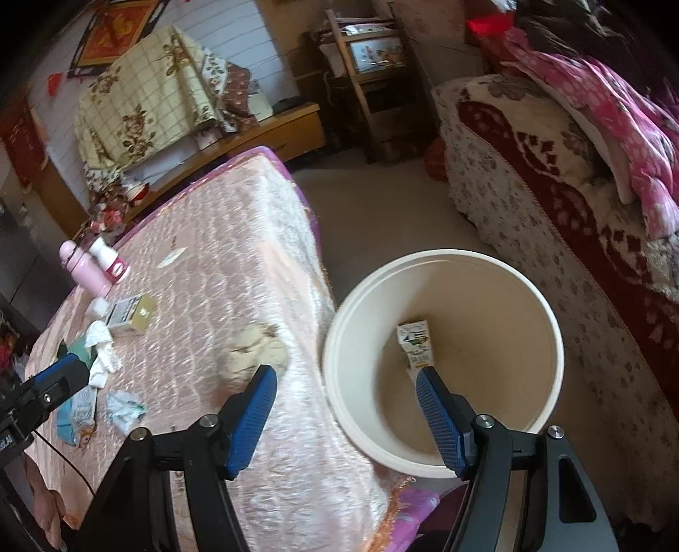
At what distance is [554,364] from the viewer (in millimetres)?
195

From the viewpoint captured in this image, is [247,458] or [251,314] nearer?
[247,458]

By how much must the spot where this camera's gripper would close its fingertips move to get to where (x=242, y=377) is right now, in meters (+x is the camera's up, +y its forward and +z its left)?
(-0.013, 0.021, 0.065)

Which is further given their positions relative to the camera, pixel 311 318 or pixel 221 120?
pixel 221 120

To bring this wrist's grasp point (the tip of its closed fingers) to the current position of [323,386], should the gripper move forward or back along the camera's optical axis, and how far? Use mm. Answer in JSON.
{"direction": "forward", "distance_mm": 128}

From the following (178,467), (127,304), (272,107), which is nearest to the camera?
(178,467)

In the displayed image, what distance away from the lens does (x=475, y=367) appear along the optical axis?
0.406 m

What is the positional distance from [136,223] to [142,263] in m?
1.212

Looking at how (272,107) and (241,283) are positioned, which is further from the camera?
(272,107)

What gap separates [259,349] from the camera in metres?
0.159

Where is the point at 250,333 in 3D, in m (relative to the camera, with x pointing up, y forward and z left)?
(-0.022, 0.161, 0.060)

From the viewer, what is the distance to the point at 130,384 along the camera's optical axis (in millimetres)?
224

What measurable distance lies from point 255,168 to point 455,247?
64.2 centimetres

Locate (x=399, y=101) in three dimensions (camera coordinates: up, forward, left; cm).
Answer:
(104.2, 106.3, -29.6)

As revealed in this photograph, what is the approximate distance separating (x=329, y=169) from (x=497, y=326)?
135.1 centimetres

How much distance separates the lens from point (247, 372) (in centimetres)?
15.2

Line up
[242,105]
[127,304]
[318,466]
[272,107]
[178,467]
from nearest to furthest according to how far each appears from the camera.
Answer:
1. [178,467]
2. [318,466]
3. [127,304]
4. [242,105]
5. [272,107]

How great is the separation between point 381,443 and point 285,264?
23.4cm

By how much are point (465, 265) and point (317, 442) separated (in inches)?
10.61

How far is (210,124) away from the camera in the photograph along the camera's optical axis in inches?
44.93

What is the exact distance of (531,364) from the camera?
9.87 inches

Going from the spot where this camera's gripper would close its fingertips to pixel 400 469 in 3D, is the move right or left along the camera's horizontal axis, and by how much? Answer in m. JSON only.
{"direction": "right", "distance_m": 0.049}

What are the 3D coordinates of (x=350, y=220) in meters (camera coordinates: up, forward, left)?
(0.326, 1.041, -0.027)

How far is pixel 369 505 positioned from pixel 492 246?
0.814 metres

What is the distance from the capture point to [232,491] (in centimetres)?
13.5

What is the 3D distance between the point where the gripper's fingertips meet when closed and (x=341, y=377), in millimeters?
165

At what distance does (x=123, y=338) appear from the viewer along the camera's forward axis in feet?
0.927
